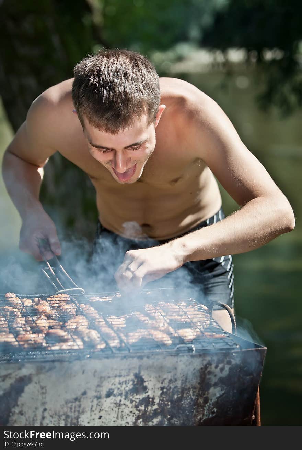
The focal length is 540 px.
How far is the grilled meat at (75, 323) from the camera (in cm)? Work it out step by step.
Edge pixels: (65, 324), (88, 321)
Physical span ≈ 9.1 cm
Apparent span = sqrt((88 - 65)^2 + (324 - 321)^2) = 23 px
Depth = focal length * physical span / apparent span = 540 * 9.1 / 23 = 213.7 cm
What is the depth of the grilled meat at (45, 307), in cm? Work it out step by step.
Edge pixels: (34, 303), (55, 312)
Physical span ≈ 9.2 cm
Apparent span = sqrt((55 - 34)^2 + (312 - 303)^2) = 23 px
Depth = focal length * physical span / apparent span = 540 * 9.2 / 23 = 216.0 cm
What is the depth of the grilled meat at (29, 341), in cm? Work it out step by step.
Edge pixels: (17, 340), (44, 340)
Physical span ≈ 10.1 cm
Apparent span = 44 - 17 = 27 px
Depth = focal length * physical span / apparent span = 540 * 10.1 / 27 = 202.0 cm
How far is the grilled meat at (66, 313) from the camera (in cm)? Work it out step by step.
Edge pixels: (57, 311), (76, 311)
Physical span ≈ 7.8 cm
Apparent span = 76 - 57 = 19 px
Depth = focal length * physical span / apparent span = 540 * 7.8 / 19 = 221.7 cm
